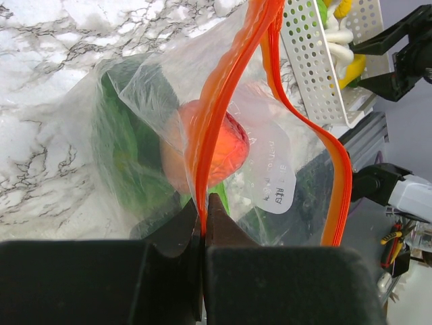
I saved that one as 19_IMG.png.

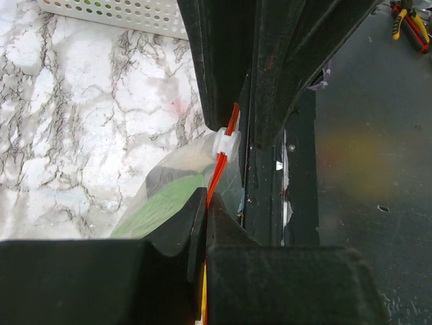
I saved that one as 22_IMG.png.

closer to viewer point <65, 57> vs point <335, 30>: Point <335, 30>
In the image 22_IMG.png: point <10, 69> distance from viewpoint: 37.2 centimetres
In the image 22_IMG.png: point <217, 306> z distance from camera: 3.0 centimetres
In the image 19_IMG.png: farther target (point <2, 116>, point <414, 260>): Point <414, 260>
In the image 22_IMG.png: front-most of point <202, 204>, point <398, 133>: Point <202, 204>
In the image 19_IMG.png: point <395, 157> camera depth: 76.2 centimetres
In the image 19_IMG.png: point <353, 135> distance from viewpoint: 65.0 centimetres
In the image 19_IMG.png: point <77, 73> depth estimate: 28.7 centimetres
